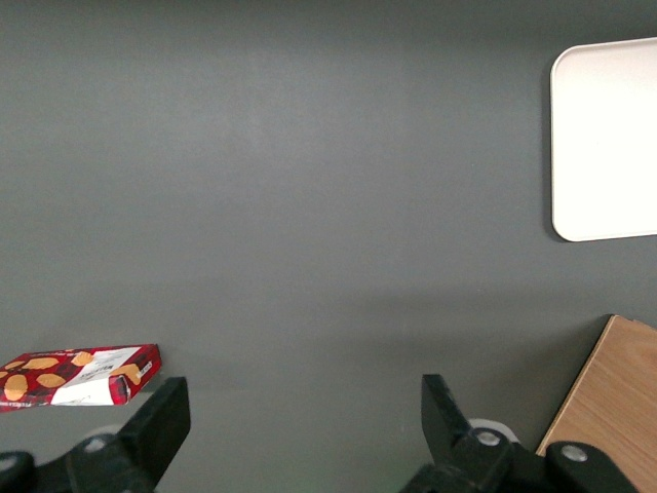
the spot at pixel (134, 194) distance from viewpoint:
22.7 in
the spot at pixel (6, 215) observed depth:
22.9 in
Euclidean the spot at pixel (178, 467)–the spot at pixel (634, 194):
31.9 in
the spot at pixel (233, 289) z-depth:
23.4 in
the spot at pixel (88, 201) camera distance:
22.8 in
